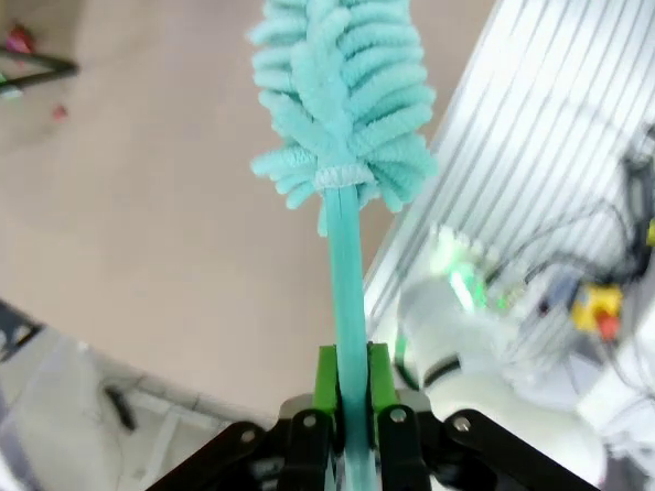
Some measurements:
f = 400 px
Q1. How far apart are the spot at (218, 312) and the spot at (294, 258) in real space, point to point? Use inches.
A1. ~5.1 in.

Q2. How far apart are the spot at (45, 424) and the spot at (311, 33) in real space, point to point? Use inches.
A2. ~123.2 in.

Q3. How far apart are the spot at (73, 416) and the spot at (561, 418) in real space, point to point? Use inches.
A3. ~105.8 in.

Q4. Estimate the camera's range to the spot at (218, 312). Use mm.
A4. ~497 mm.

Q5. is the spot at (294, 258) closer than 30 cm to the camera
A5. Nope.

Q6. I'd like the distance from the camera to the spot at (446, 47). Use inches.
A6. ~13.6 in.

